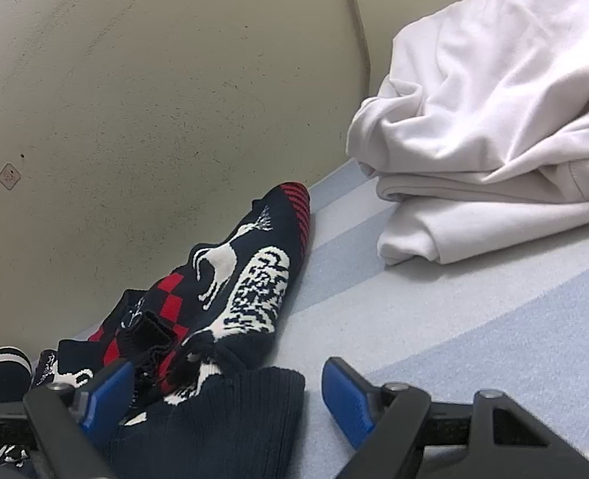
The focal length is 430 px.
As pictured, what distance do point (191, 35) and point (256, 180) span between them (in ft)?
0.45

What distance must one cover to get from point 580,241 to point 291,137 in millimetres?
249

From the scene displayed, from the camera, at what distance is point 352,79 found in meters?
0.33

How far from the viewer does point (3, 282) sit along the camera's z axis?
1.387ft

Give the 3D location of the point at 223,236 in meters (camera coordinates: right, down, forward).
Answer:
(-0.066, -0.004, 0.392)

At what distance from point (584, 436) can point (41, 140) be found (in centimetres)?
43.6

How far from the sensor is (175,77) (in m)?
0.33

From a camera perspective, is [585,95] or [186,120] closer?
[585,95]

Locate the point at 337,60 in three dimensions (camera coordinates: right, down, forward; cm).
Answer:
(3.7, -14.2, 31.9)

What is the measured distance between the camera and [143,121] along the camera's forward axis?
0.34 metres

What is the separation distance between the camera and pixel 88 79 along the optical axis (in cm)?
32.3

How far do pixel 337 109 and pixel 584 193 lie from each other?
0.22m

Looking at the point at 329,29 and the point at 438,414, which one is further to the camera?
the point at 329,29

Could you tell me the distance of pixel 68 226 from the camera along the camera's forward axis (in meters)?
0.39

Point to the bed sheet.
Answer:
(526,331)

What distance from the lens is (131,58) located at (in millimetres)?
316

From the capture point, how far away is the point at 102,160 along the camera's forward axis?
0.36m

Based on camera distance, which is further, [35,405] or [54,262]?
[54,262]

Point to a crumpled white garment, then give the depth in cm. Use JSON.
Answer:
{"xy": [526, 112], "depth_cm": 16.1}
